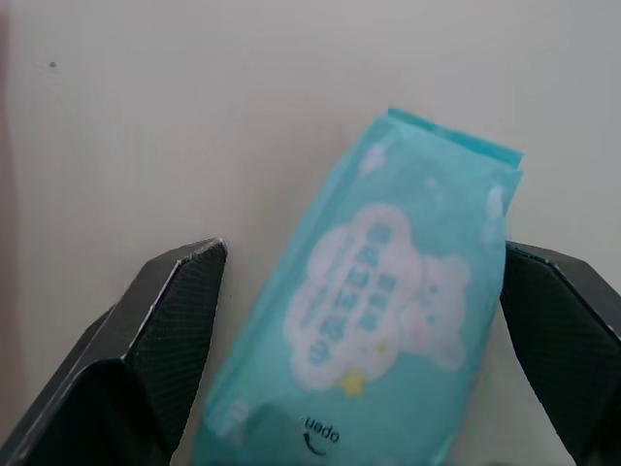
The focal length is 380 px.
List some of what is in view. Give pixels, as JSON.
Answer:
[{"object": "smooth matt cream tabletop", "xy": [147, 116]}, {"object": "glossy teal plastic-film wipe packet", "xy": [377, 311]}]

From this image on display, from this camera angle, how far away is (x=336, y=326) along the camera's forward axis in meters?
0.074

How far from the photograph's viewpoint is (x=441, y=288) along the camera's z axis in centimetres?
7.6

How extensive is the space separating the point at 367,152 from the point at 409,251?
0.091ft

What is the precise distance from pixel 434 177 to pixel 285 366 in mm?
54

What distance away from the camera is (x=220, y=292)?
3.94 inches

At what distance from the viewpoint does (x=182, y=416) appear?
3.00 inches

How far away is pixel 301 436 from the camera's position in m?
0.068

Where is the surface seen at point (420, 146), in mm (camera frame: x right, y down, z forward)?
(27, -22, 93)

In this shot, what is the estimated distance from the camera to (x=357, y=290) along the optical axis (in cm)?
7.7

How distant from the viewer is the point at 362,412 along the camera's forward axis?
69mm

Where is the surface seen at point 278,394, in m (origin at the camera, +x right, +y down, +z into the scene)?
(-0.006, 0.030, 0.069)

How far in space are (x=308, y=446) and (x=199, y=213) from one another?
0.069 meters

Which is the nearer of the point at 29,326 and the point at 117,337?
the point at 117,337

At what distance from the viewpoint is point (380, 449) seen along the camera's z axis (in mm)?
68
